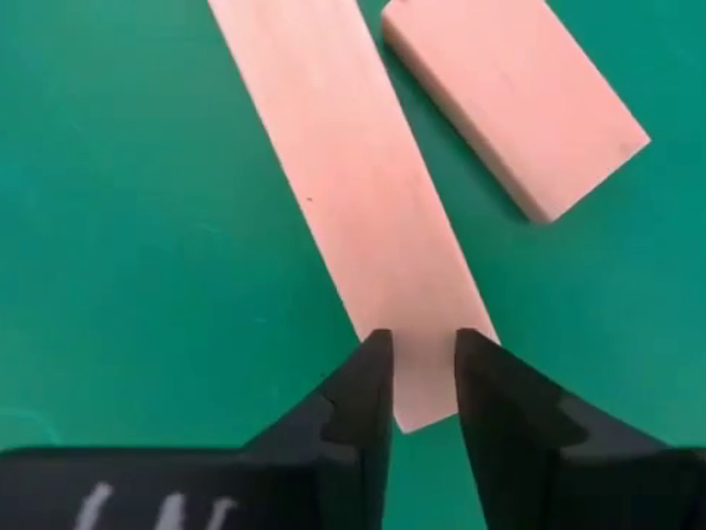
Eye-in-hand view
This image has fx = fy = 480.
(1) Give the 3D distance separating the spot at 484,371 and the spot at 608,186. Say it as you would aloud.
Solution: Seven centimetres
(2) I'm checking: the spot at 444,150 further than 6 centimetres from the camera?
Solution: Yes
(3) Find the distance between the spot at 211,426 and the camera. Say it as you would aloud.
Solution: Thirteen centimetres
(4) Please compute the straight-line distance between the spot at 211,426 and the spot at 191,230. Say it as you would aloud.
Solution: Five centimetres
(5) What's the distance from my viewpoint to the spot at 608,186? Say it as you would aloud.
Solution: Twelve centimetres
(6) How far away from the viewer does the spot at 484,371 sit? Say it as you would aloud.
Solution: Eight centimetres
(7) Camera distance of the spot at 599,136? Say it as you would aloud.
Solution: Eleven centimetres
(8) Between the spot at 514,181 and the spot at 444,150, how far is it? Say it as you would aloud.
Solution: Two centimetres
